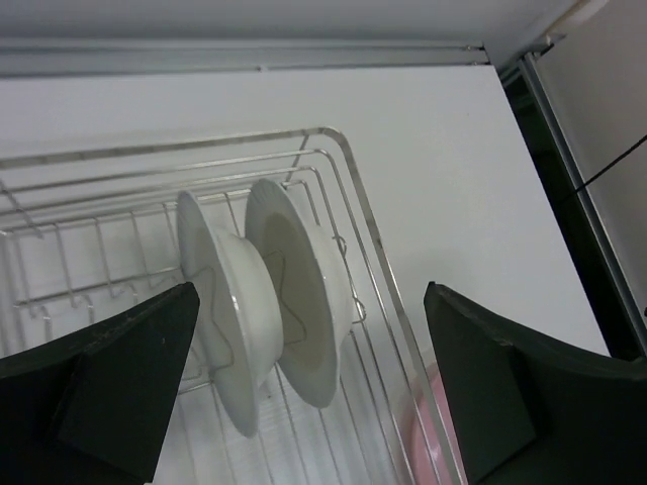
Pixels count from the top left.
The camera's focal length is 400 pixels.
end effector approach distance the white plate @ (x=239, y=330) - 0.020 m
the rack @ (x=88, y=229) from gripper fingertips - 0.303 m
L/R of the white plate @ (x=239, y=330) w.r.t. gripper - left
